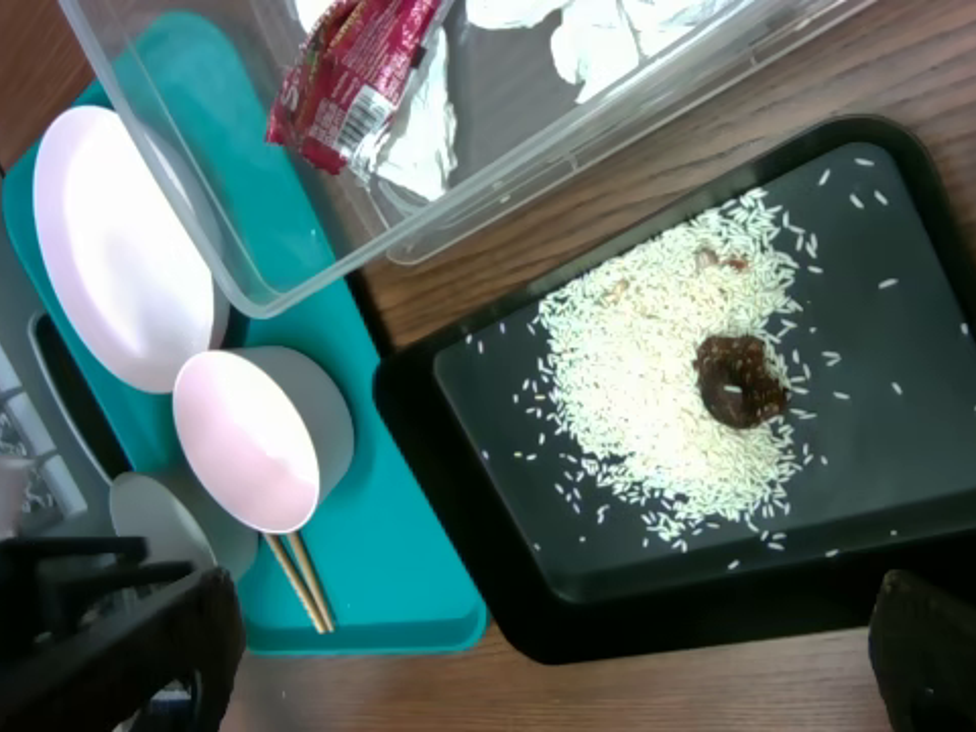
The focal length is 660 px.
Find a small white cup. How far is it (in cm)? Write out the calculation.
Position in the image: (263, 417)
Opposite edges: (192, 358), (327, 494)
Size in the image = √((327 − 192)² + (494 − 358)²) = 192 px
Actual size ≈ 11.5 cm
Depth = focal length × actual size ÷ size in the image = 660 × 11.5 ÷ 192 = 39.5 cm
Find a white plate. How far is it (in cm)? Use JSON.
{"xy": [145, 306], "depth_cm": 46.1}
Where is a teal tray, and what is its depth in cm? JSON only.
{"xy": [403, 596], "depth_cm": 45.2}
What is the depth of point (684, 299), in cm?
29.2
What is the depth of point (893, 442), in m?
0.274
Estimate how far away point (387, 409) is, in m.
0.349
